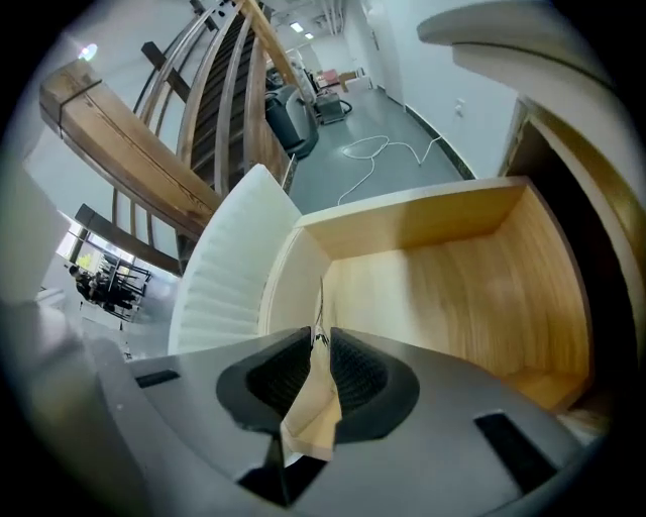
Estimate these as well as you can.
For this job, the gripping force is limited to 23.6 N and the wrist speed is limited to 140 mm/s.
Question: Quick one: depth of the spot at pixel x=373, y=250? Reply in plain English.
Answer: The spot at pixel x=373, y=250 sits 9 inches from the camera.

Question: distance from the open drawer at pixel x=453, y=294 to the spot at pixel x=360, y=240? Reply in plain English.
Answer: A string stretched from the open drawer at pixel x=453, y=294 to the spot at pixel x=360, y=240 would measure 6 inches.

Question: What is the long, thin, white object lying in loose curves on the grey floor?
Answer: A white cable

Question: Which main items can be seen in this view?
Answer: Gripper fingers, open wooden drawer, white cable, wooden railing, floor, walls

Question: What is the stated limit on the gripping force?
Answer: The gripping force is limited to 23.6 N.

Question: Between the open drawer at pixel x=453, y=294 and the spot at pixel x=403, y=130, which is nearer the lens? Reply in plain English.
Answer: Comparing the spot at pixel x=403, y=130 and the open drawer at pixel x=453, y=294, the smaller distance from the camera belongs to the open drawer at pixel x=453, y=294.

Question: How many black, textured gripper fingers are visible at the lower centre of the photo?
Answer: Two black gripper fingers are visible.

